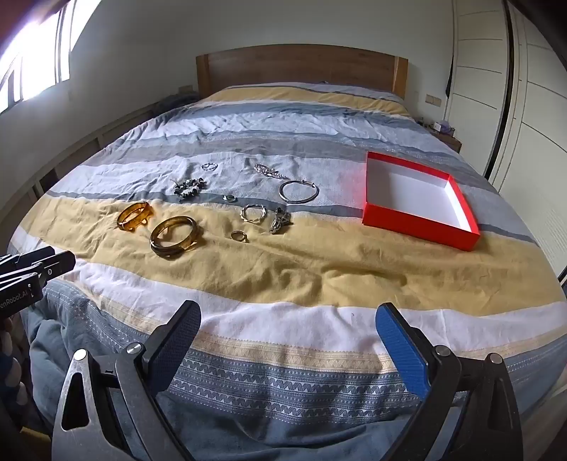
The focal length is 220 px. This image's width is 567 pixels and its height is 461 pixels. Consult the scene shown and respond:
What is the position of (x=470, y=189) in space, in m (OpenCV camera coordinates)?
(0.478, -0.137, 0.416)

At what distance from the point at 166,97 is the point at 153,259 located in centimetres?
227.3

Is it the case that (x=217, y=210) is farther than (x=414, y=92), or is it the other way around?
(x=414, y=92)

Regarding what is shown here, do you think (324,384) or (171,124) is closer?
(324,384)

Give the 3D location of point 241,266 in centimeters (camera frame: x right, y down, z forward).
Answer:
(-5.6, 2.9, 25.4)

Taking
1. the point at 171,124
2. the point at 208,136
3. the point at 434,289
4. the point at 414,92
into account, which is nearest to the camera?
the point at 434,289

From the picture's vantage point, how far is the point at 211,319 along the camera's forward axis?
0.20 metres

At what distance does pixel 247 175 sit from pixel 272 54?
66.73 inches

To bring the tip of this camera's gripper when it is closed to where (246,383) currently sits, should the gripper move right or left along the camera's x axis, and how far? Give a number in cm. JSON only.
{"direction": "left", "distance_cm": 3.8}

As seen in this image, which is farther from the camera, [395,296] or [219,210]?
[219,210]

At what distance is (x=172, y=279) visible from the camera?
0.23 m

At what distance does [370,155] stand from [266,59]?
1.69 metres

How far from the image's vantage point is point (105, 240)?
281 mm

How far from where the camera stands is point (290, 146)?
546mm

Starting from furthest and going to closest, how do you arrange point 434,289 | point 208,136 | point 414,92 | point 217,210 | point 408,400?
point 414,92 > point 208,136 > point 217,210 > point 434,289 > point 408,400

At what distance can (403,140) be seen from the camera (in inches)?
27.02

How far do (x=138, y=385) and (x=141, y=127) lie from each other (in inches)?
51.48

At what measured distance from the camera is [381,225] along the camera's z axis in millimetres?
299

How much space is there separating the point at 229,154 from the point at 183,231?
10.96 inches

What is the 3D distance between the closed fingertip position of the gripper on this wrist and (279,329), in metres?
0.08

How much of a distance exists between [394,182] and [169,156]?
0.60 meters

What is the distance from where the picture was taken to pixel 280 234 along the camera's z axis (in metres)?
0.30

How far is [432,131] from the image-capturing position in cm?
135.2

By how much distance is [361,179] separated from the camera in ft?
1.33

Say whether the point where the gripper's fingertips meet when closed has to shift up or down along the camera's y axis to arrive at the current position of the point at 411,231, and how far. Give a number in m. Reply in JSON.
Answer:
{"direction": "up", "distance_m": 0.051}

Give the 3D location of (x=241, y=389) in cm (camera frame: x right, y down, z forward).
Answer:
(-4.0, 12.7, 15.3)

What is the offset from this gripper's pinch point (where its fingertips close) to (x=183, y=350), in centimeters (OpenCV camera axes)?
(-4.7, 1.2, -4.9)
